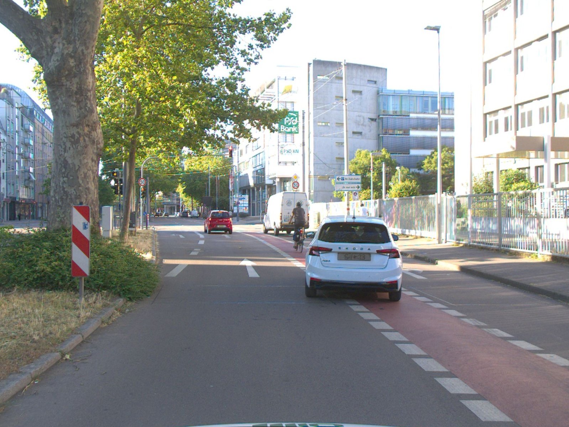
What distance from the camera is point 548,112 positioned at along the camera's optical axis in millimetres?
46036

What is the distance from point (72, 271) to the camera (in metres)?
9.00

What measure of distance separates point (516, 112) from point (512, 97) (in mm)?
1376

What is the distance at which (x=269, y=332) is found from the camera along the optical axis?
7320 millimetres

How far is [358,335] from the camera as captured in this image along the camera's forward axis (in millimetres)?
7251

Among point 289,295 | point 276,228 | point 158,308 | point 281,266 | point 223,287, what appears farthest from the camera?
point 276,228

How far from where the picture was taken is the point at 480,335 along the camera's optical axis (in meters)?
7.52

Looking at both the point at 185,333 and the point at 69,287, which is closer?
the point at 185,333

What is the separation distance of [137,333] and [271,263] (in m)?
9.59

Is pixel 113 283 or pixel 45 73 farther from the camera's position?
pixel 45 73

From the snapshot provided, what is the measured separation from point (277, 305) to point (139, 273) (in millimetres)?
2548

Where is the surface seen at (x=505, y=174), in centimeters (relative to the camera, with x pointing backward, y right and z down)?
(-4642, 1768, -299)

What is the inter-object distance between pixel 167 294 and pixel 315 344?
14.2 feet

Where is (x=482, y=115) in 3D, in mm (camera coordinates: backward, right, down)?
(-54987, 18789, -8877)

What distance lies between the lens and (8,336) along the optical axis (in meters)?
6.15

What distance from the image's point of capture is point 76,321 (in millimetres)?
7174

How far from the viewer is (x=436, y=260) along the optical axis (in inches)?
707

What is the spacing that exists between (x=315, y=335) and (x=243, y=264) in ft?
29.8

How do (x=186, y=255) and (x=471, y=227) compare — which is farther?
(x=471, y=227)

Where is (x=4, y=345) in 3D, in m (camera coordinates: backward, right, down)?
(-5.75, -2.85, 1.28)

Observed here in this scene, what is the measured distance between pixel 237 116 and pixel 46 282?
540 inches

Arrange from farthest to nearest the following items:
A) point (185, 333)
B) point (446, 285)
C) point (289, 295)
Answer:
point (446, 285), point (289, 295), point (185, 333)

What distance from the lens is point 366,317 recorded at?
861cm
